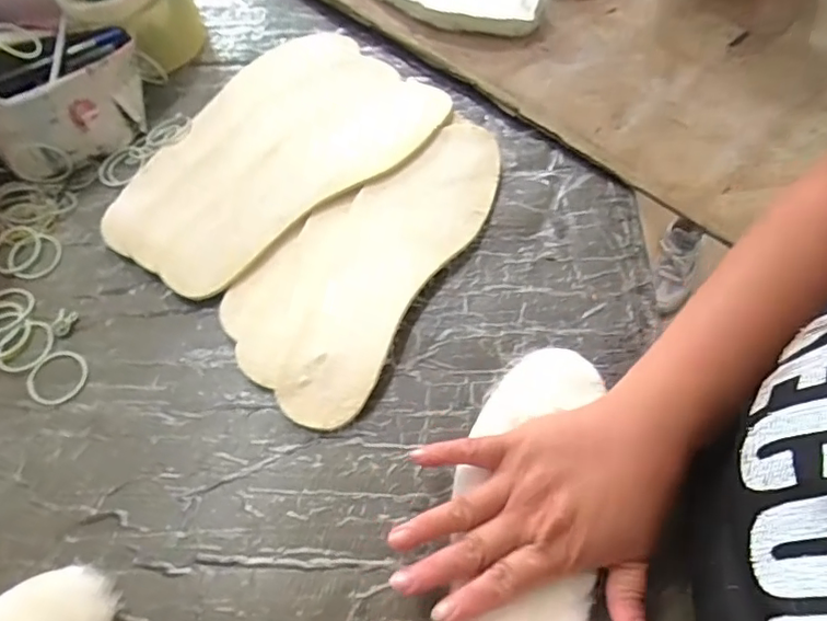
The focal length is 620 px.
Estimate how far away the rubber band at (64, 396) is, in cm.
45.0
